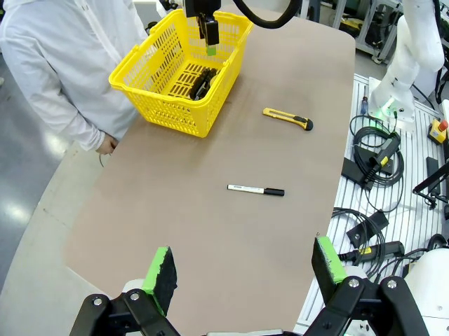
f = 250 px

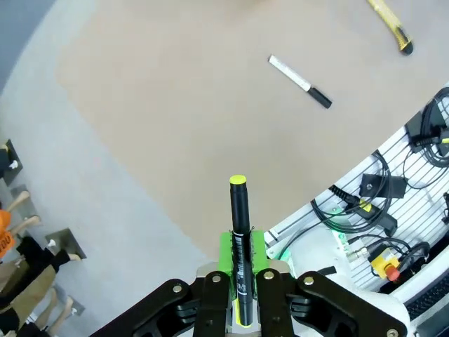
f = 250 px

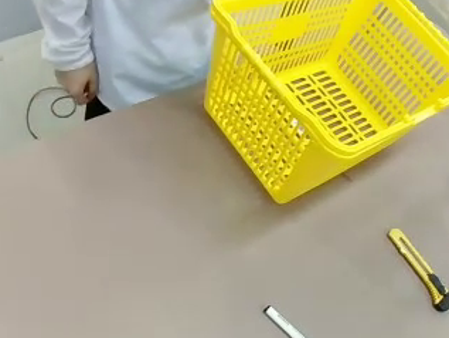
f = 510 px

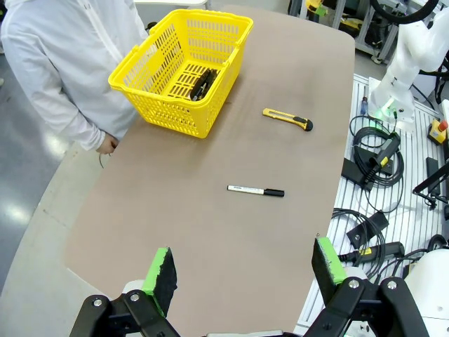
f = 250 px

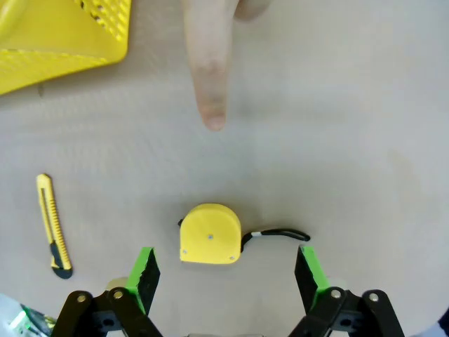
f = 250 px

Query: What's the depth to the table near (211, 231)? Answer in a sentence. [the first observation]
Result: The camera is 0.562 m from the table near (211, 231).
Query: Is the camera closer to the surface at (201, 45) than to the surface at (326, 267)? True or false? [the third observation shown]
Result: False
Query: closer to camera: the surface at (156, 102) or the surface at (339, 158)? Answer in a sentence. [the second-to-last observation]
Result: The nearer one is the surface at (156, 102).
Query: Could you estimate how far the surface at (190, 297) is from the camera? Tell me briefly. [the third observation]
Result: Roughly 0.586 m.
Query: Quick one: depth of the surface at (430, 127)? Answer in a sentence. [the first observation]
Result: It's 0.817 m away.
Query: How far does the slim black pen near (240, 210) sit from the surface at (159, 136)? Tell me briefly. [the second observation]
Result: About 0.384 m, straight-line.
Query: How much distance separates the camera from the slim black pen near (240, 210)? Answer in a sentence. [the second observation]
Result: It's about 0.131 m away.
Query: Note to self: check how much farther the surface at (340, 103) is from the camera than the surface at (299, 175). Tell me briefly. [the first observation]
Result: Roughly 0.094 m.
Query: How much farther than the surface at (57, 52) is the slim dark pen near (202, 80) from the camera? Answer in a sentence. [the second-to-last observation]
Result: The slim dark pen near (202, 80) is 0.192 m farther back.
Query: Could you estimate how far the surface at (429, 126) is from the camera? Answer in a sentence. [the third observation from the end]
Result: The surface at (429, 126) sits about 0.902 m away.
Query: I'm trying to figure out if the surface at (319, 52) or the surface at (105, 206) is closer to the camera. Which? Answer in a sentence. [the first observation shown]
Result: The nearer one is the surface at (105, 206).
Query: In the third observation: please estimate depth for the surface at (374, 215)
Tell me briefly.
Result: Approximately 0.742 m.
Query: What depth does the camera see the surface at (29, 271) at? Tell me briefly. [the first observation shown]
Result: Close to 1.339 m.
